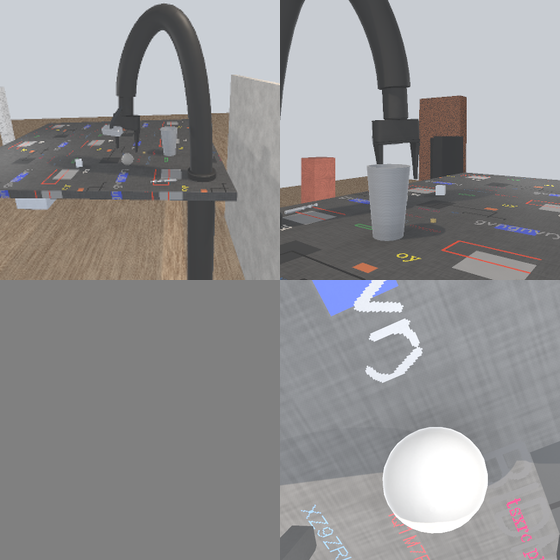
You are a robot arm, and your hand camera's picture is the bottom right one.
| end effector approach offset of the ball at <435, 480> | 0.6 inches |
